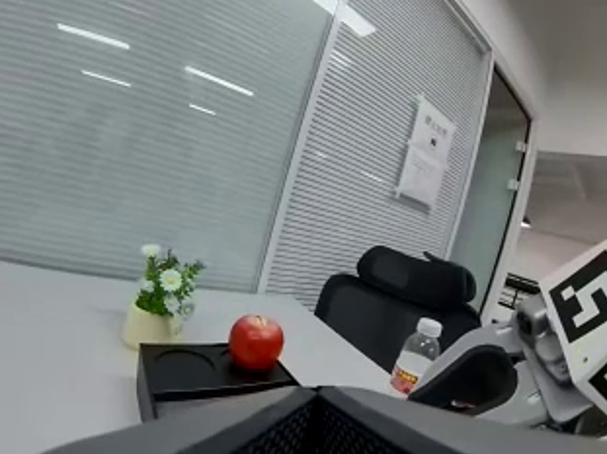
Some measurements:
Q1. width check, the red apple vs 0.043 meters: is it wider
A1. Yep.

